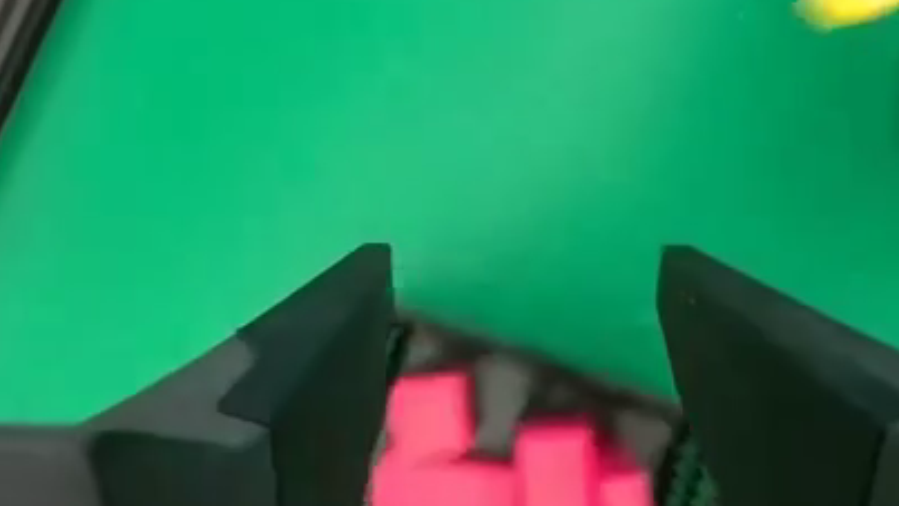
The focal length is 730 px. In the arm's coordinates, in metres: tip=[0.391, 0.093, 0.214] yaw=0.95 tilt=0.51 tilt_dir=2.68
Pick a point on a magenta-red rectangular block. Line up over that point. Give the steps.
Magenta-red rectangular block: pixel (445, 502)
Going straight down, the gripper lands at: (530, 276)
Error right in the picture ≈ -0.036 m
Error up in the picture ≈ -0.090 m
Picture right, in the arm's axes = (cos(yaw), sin(yaw)) = (cos(0.95), sin(0.95)) = (0.582, 0.813)
Picture up, in the arm's axes = (-sin(yaw), cos(yaw)) = (-0.813, 0.582)
Move = error right × picture right + error up × picture up = -0.036 × (0.582, 0.813) + (-0.090) × (-0.813, 0.582) = (0.052, -0.082) m
New position = tip + move = (0.391, 0.093) + (0.052, -0.082) = (0.443, 0.011) m
Distance to move = √(0.052² + (-0.082)²) = 0.097 m
Already lined up (within 0.02 m)? 0.097 ≥ 0.02, so no
